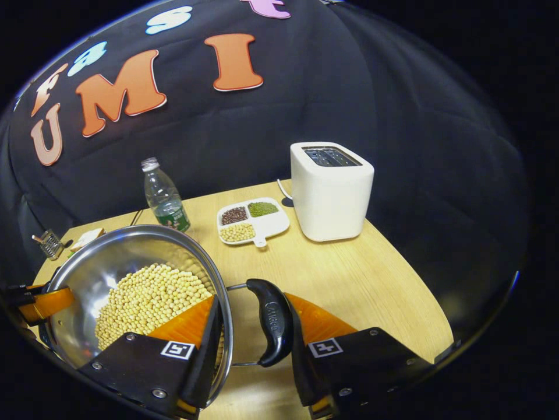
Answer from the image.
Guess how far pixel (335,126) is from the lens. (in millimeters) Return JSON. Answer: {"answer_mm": 653}
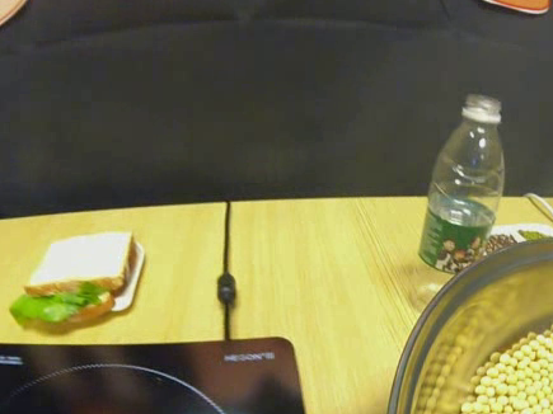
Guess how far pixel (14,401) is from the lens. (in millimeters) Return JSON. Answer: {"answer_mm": 216}
